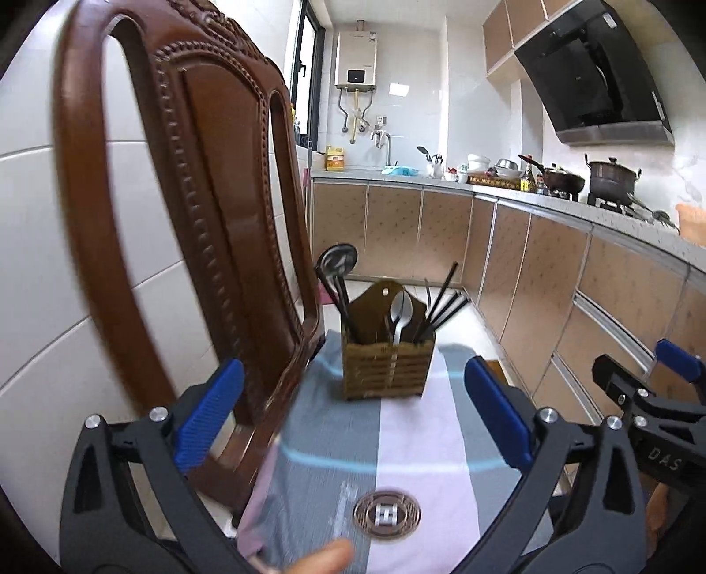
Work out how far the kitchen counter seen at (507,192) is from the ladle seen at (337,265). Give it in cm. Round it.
120 cm.
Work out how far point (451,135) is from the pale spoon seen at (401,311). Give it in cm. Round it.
186 cm.
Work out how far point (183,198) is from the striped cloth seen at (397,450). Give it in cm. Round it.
40 cm.
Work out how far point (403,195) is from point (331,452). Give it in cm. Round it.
169 cm.
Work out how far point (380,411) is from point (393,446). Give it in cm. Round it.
8 cm.
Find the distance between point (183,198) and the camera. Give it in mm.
190 mm.
